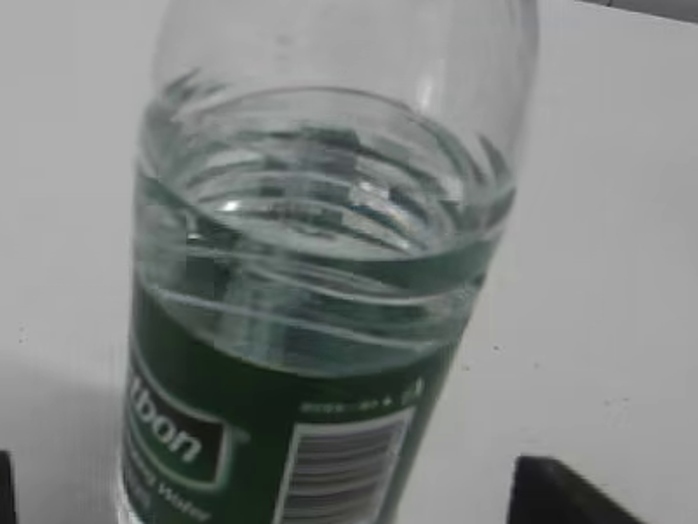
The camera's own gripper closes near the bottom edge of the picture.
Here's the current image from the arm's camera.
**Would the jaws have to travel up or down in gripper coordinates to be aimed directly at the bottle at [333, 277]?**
up

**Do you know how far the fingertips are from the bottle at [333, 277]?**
0.035m

